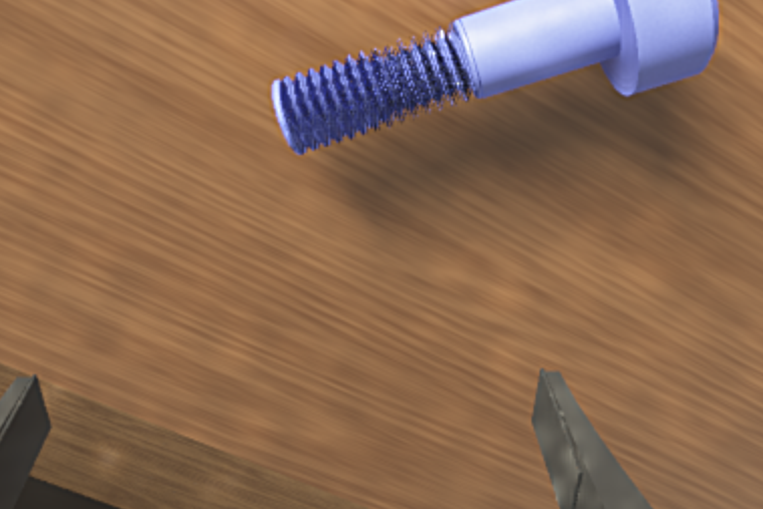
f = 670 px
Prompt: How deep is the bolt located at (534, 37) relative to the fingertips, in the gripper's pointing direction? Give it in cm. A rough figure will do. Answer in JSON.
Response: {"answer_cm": 5}

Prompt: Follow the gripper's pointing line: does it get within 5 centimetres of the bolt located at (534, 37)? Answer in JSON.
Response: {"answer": false}

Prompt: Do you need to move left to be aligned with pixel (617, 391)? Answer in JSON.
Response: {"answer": false}

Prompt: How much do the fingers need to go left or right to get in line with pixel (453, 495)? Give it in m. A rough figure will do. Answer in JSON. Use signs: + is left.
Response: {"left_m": -0.05}

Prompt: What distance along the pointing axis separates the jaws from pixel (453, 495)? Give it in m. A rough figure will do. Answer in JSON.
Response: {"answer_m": 0.07}

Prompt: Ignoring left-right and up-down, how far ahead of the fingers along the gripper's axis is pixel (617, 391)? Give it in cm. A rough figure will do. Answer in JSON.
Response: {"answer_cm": 7}

